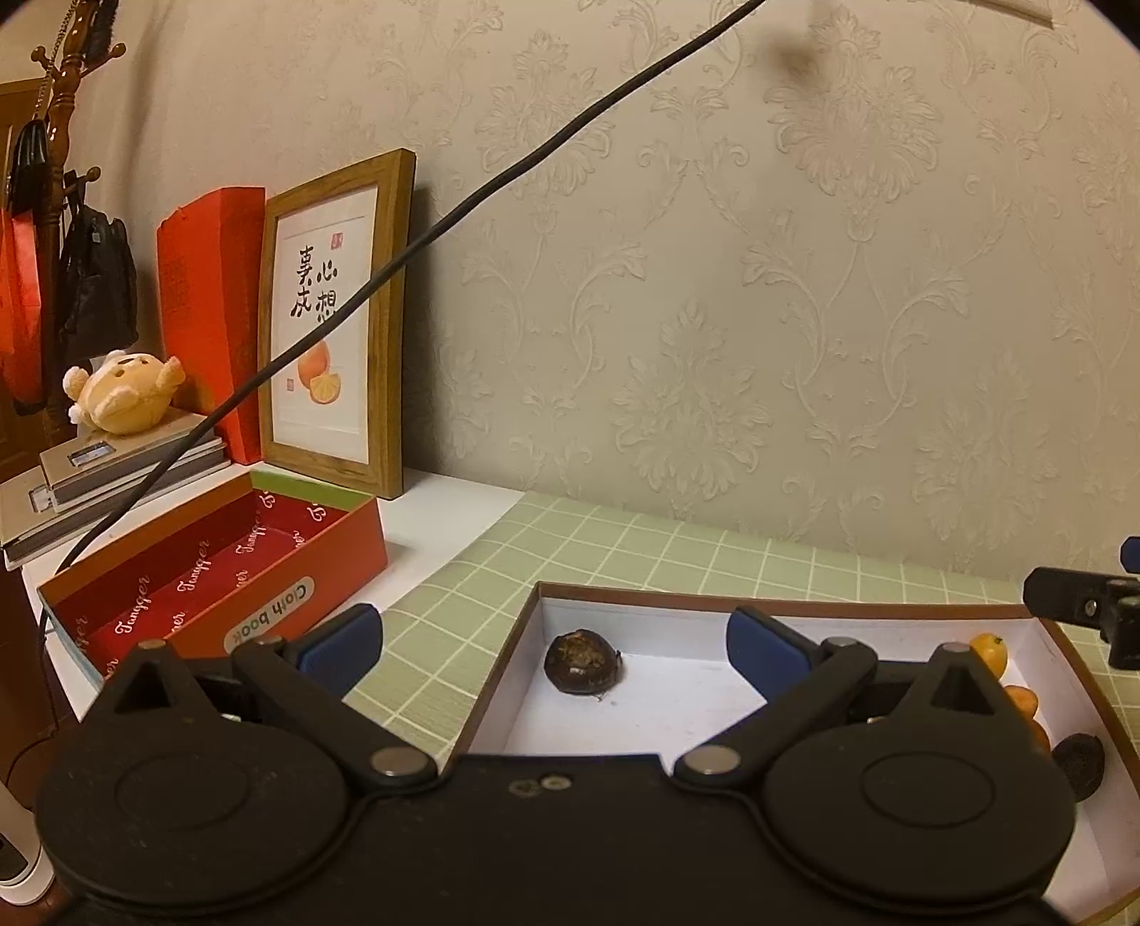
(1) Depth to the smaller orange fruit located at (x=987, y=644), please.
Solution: The smaller orange fruit located at (x=987, y=644) is at a depth of 22.5 centimetres.
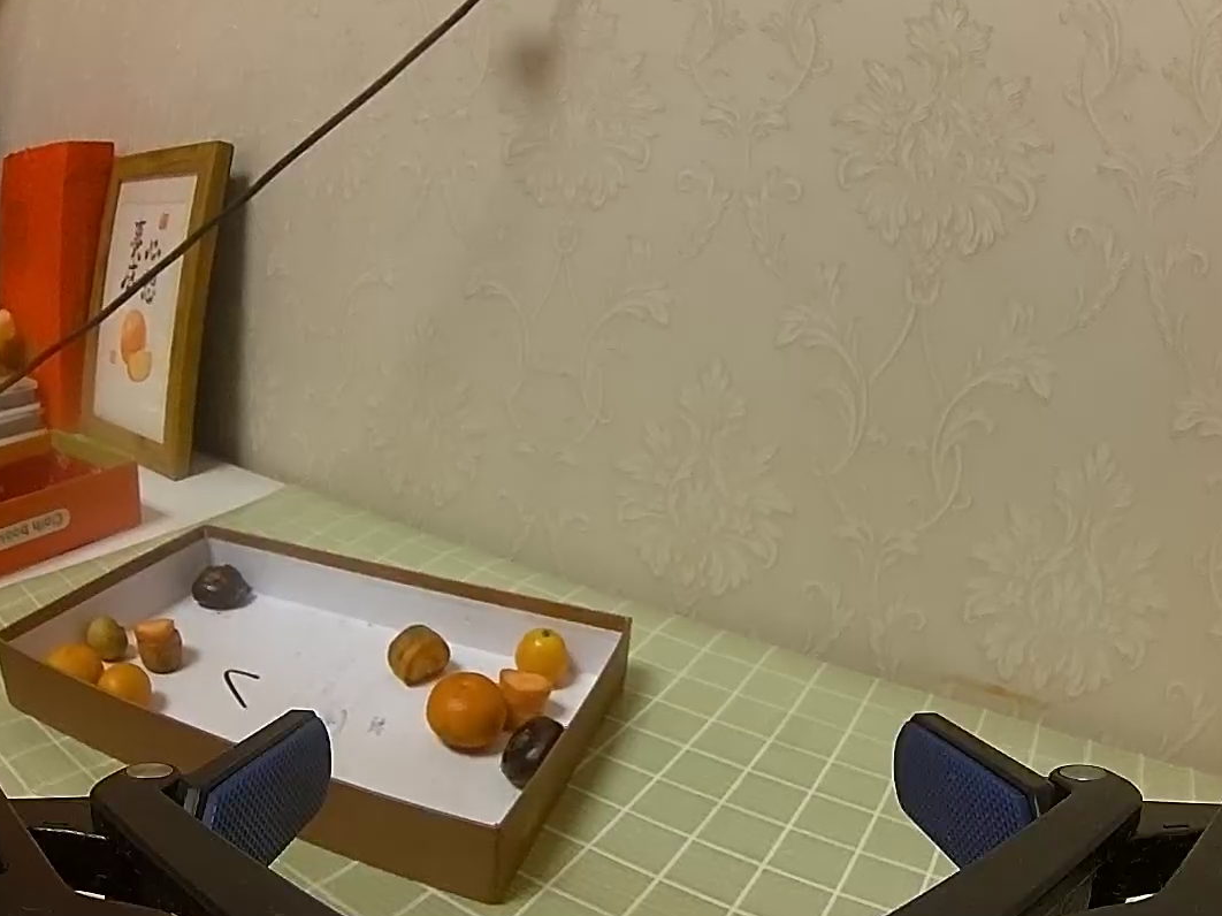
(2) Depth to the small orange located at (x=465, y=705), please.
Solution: The small orange located at (x=465, y=705) is at a depth of 43.3 centimetres.
